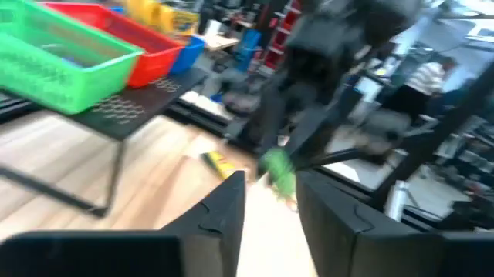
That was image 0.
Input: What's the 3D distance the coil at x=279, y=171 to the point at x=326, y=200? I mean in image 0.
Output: 12 centimeters
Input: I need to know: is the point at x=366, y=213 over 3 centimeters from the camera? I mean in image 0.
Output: Yes
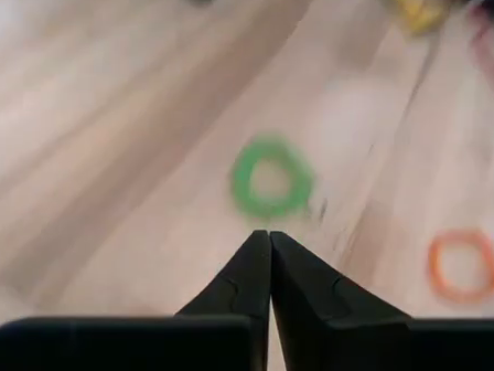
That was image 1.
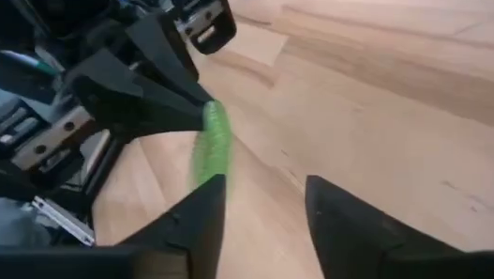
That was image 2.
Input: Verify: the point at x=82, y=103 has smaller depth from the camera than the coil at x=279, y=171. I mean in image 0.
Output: No
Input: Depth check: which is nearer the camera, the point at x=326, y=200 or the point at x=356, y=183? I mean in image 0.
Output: The point at x=326, y=200
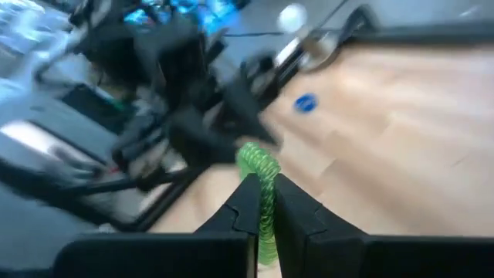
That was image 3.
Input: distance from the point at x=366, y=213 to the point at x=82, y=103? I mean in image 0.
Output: 27 centimeters
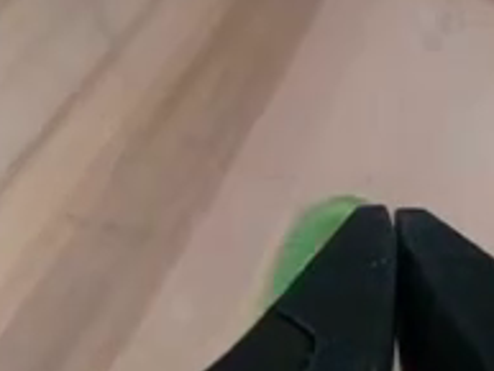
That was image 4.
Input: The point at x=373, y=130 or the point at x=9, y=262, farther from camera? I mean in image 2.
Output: The point at x=373, y=130
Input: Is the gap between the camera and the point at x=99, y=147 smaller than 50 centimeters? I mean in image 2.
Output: No
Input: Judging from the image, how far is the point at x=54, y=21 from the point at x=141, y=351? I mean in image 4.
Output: 11 centimeters
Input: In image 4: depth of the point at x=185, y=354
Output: 20 centimeters
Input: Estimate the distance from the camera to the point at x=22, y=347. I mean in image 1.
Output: 3 centimeters
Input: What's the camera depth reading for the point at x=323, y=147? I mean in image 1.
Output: 25 centimeters
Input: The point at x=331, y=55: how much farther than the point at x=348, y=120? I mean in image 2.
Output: 4 centimeters
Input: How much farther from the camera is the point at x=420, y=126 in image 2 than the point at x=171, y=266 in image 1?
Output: 4 centimeters
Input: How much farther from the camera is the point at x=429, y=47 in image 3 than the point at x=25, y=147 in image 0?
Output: 6 centimeters
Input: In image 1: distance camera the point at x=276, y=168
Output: 22 centimeters
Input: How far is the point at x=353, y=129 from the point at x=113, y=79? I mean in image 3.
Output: 36 centimeters
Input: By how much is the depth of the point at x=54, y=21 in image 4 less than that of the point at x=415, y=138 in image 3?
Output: 7 centimeters
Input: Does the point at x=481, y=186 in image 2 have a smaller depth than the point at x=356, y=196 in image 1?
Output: Yes
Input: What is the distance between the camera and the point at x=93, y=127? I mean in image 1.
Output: 19 centimeters
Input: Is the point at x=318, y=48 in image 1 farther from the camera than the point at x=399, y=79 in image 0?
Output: No
